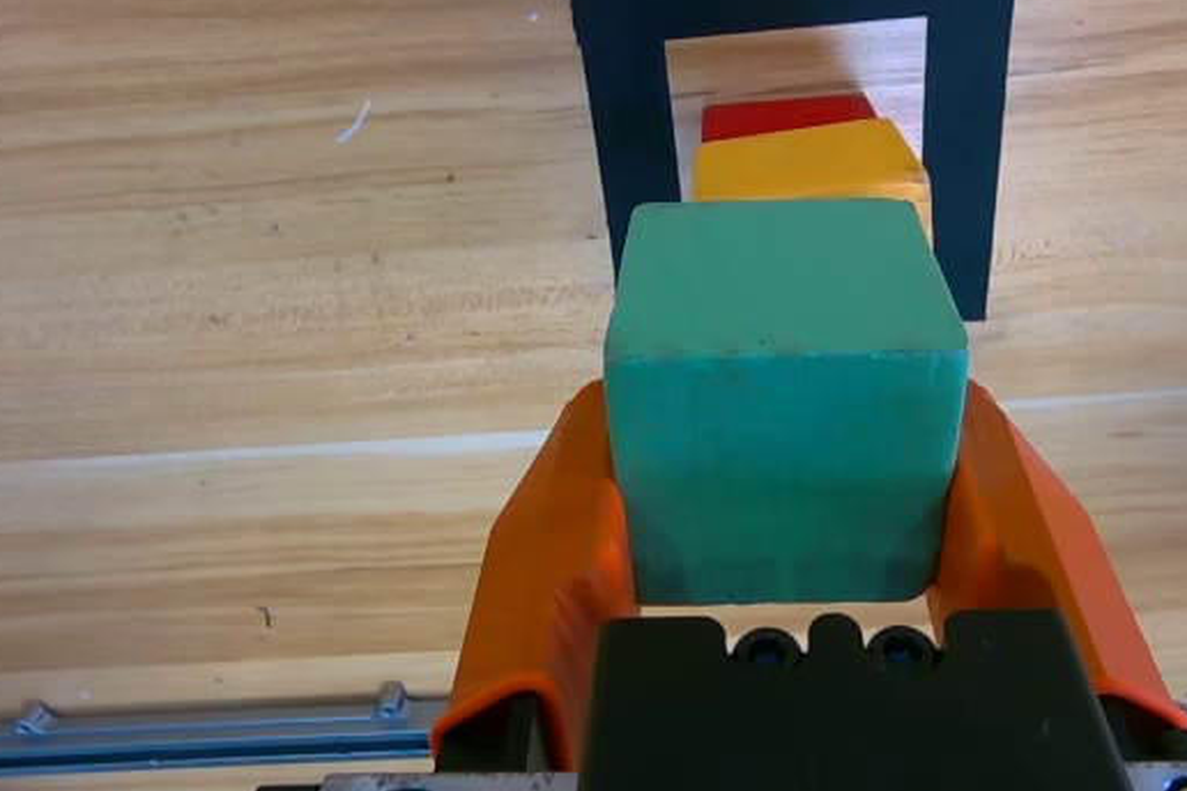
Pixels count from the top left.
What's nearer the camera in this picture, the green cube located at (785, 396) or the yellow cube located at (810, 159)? Should be the green cube.
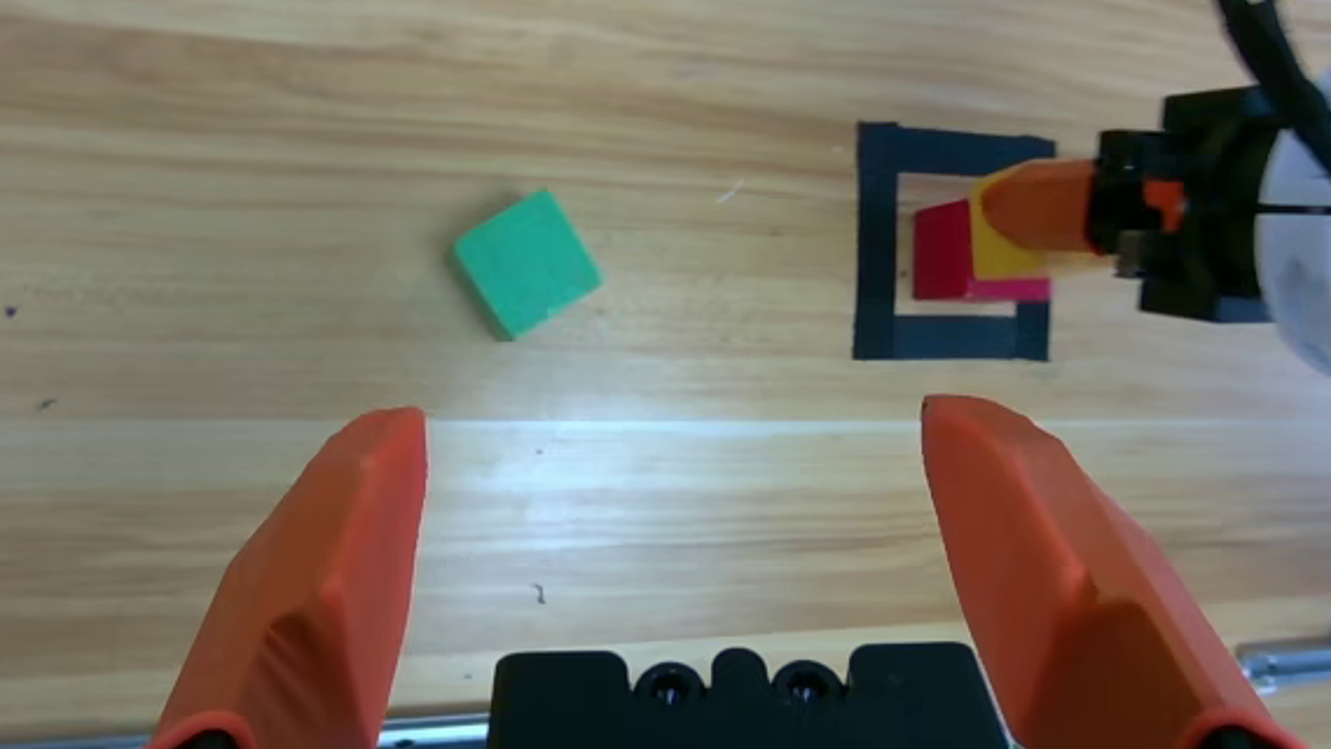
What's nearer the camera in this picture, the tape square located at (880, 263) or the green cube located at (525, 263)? Should be the green cube.
